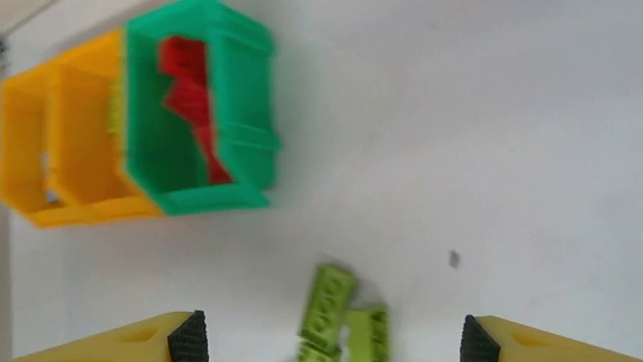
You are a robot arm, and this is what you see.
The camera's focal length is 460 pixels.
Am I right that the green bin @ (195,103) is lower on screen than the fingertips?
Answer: no
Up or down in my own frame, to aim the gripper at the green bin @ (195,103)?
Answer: down
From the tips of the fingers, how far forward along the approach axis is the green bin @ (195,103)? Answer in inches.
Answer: 13.0
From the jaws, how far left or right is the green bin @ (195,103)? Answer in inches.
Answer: left by 4.9
